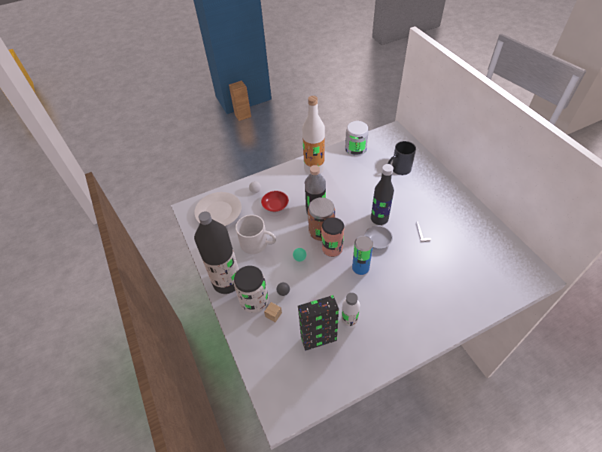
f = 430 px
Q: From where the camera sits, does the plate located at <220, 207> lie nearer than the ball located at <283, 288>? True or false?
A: false
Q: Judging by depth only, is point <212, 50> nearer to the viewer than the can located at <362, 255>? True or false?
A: false
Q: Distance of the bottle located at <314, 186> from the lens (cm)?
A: approximately 132 centimetres
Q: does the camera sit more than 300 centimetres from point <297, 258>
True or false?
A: false
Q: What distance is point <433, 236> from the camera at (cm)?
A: approximately 136 centimetres
